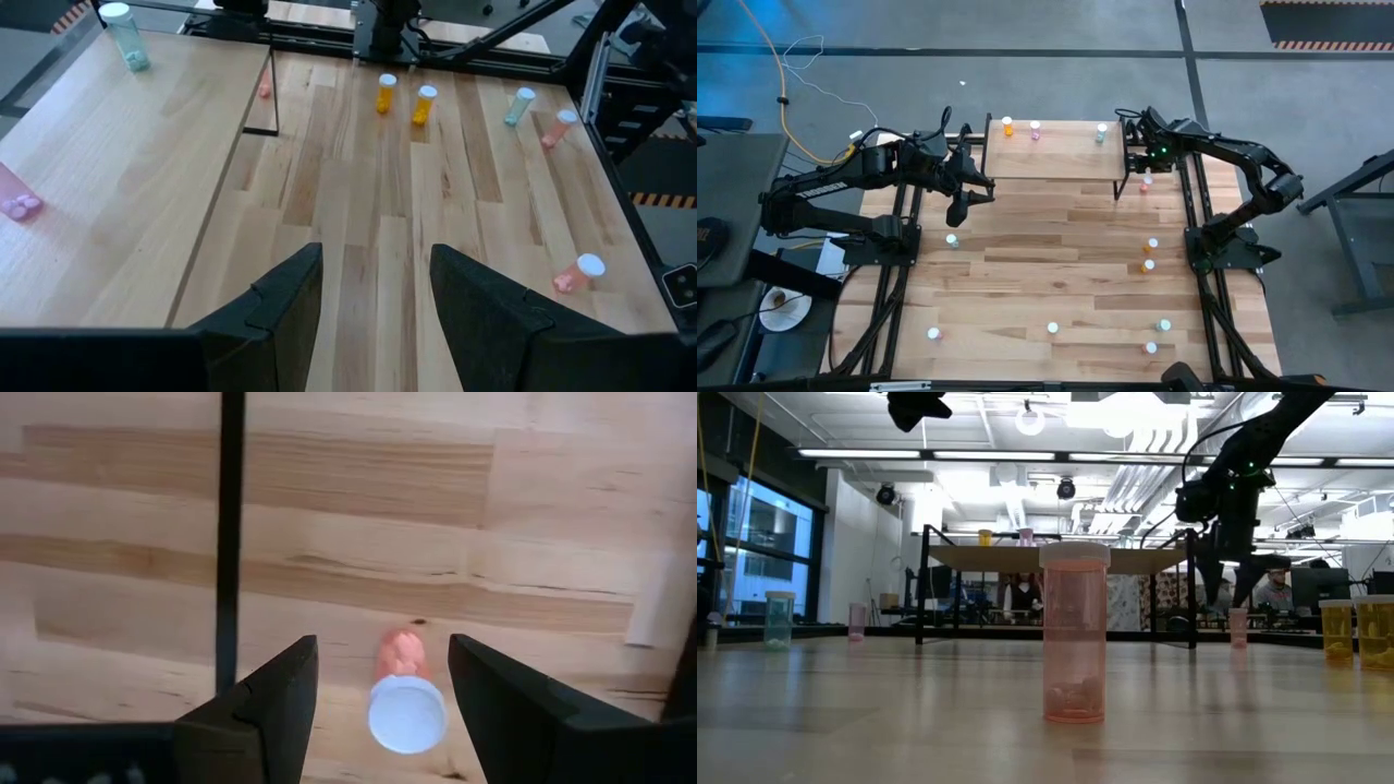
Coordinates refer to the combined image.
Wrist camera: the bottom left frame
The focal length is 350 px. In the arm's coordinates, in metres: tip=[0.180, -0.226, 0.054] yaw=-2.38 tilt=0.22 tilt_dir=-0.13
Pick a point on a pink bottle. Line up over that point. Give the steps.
Pink bottle: at (405, 691)
Going straight down, the gripper lands at: (396, 601)
Offset right in the image ≈ 0.005 m
Offset up in the image ≈ -0.016 m
Image right, in the arm's axes = (cos(yaw), sin(yaw)) = (cos(-2.38), sin(-2.38)) = (-0.724, -0.690)
Image up, in the arm's axes = (-sin(yaw), cos(yaw)) = (0.690, -0.724)
Move = offset right × image right + offset up × image up = 0.005 × (-0.724, -0.690) + (-0.016) × (0.690, -0.724) = (-0.015, 0.008) m
Target = tip + move = (0.180, -0.226) + (-0.015, 0.008) = (0.165, -0.218) m
Length of the move = √((-0.015)² + 0.008²) = 0.017 m
Lined up before the move (within 0.02 m)? 0.017 < 0.02, so yes
